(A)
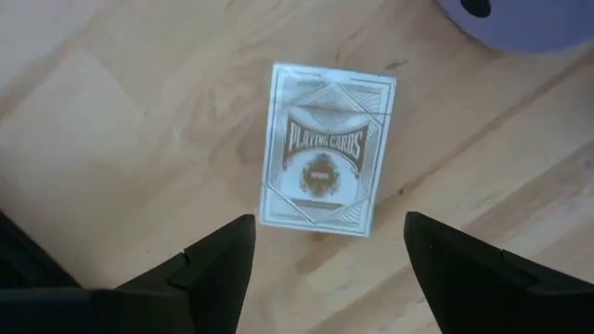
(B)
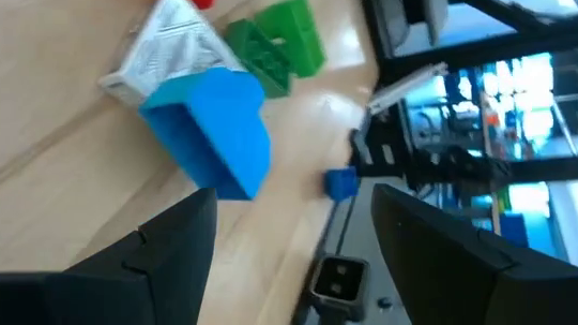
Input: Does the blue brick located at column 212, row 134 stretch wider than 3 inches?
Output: no
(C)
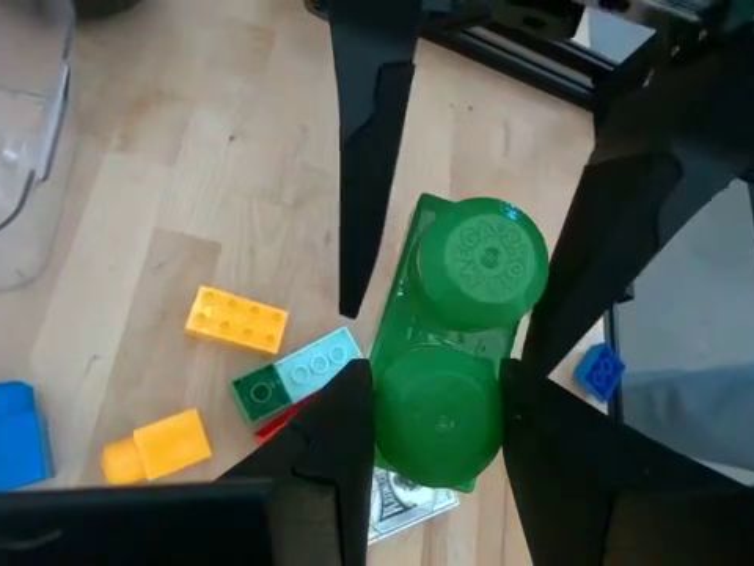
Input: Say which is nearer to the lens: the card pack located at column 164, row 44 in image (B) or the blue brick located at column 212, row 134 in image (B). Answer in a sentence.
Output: The blue brick is nearer the lens.
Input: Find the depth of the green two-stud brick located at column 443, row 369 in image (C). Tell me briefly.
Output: Depth: 3.8 inches.
